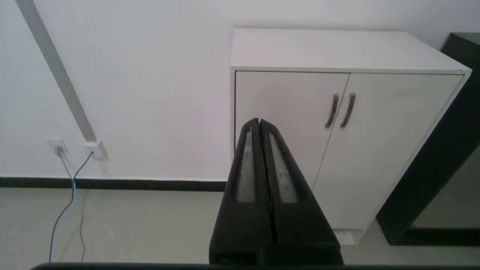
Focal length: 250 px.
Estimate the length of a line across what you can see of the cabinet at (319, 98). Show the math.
Actual size ≈ 59.1 cm
Edges: (233, 41), (411, 159)
Size in pixels = √((411 - 233)² + (159 - 41)²) = 214 px
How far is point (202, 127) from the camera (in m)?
0.992
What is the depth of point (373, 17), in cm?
73.1
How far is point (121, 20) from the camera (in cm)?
72.8
